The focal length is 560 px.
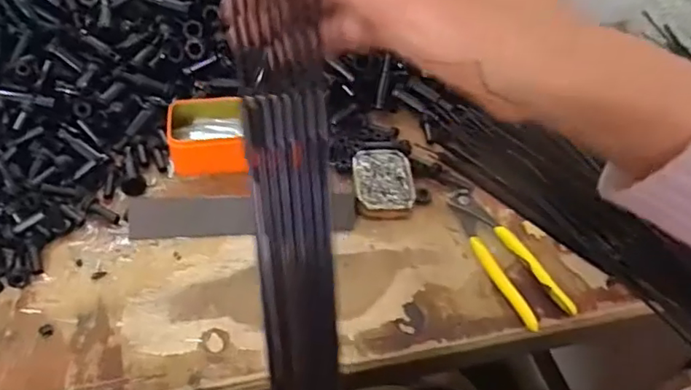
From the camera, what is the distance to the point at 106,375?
44.4 centimetres

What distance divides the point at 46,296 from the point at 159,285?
9.4 centimetres

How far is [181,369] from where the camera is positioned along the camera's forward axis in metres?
0.455

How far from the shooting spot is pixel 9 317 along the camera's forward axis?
0.472 meters

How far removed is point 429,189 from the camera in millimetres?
613

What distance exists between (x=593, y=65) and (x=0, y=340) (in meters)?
0.483

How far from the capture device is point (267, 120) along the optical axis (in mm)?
233

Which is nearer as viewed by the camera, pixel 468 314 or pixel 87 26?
pixel 468 314

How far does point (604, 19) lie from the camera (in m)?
0.832

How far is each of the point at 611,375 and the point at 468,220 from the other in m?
0.546

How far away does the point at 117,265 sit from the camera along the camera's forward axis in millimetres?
517

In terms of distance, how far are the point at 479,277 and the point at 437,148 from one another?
0.597ft

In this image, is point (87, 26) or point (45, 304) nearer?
point (45, 304)

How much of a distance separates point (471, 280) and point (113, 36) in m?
0.498

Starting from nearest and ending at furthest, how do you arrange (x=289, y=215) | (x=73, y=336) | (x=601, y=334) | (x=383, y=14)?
1. (x=383, y=14)
2. (x=289, y=215)
3. (x=73, y=336)
4. (x=601, y=334)

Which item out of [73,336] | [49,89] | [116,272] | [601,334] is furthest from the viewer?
[601,334]

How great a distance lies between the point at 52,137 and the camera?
583mm

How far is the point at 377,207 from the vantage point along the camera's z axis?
1.848 feet

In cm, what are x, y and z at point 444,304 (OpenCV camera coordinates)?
(9.0, 9.9, 50.5)

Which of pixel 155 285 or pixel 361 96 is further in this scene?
pixel 361 96

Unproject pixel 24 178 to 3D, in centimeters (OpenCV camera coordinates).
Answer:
(-31.2, -1.6, 54.6)

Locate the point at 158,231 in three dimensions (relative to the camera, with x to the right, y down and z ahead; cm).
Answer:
(-18.2, 3.5, 54.5)

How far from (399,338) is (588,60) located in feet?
1.118
